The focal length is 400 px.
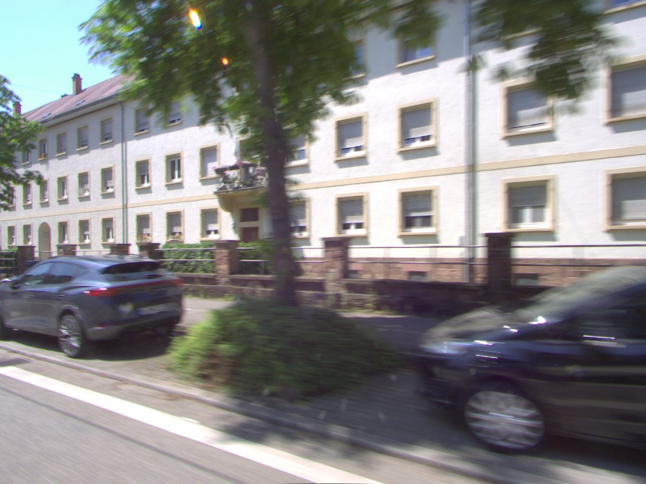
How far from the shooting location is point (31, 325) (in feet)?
22.0

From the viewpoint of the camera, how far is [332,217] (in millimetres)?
16338

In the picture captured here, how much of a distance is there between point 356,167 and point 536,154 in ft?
20.7

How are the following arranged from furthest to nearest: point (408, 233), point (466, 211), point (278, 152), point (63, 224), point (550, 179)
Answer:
point (63, 224) > point (408, 233) > point (466, 211) > point (550, 179) > point (278, 152)

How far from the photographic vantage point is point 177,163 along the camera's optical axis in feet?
71.2

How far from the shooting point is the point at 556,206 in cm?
1211

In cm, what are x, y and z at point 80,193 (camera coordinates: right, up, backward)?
(-1623, 309, -2664)

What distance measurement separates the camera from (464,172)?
1357cm

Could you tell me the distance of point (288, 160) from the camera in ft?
17.5

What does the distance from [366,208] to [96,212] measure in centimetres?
1913

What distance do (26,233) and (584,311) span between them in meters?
37.5

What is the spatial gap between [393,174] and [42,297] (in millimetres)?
11589

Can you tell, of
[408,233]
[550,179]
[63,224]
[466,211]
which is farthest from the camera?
[63,224]

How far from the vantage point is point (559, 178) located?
12.1m

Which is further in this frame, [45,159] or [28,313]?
[45,159]

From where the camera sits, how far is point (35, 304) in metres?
6.66

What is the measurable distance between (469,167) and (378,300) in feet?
23.5

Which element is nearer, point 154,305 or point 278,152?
point 278,152

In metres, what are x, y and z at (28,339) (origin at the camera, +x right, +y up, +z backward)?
(-5.47, -1.75, -7.36)

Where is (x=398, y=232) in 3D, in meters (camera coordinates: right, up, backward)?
(2.82, 0.36, -14.76)

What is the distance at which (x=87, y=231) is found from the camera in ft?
86.9

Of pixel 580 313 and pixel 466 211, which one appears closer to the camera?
pixel 580 313

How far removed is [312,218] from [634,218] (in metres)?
10.9
